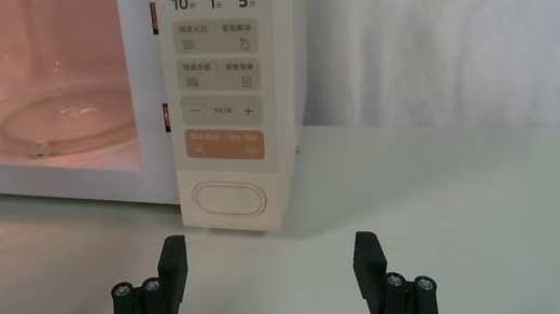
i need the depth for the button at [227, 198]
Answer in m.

0.32 m

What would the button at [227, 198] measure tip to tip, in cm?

6 cm

